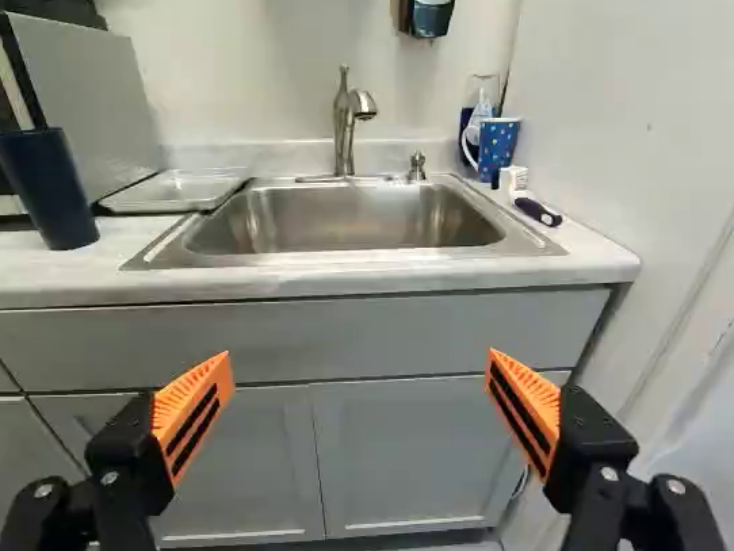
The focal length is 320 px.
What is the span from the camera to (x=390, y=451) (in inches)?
22.37

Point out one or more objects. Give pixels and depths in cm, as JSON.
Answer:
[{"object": "stainless sink", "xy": [346, 228], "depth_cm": 81.5}, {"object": "white countertop", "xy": [316, 280], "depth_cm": 41.3}]

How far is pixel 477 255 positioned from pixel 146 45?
89.3 centimetres

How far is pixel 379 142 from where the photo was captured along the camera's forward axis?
870mm

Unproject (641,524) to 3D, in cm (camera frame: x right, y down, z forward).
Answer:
(8.7, 7.9, 9.9)

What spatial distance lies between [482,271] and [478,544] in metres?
0.758

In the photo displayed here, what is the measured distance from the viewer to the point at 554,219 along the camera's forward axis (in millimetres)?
531

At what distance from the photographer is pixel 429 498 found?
2.139 feet

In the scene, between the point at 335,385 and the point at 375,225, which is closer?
the point at 335,385

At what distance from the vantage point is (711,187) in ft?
1.139

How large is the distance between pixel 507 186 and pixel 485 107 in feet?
0.732

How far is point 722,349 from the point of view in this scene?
34.3cm

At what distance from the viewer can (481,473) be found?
2.057 feet

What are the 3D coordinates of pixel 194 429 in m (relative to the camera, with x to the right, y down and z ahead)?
(-0.076, 0.068, 0.135)

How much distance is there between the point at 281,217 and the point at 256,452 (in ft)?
1.701

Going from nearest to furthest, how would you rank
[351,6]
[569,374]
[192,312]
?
[192,312], [569,374], [351,6]

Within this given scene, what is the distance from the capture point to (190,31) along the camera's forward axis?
741 mm

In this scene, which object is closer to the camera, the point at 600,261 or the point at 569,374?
the point at 600,261
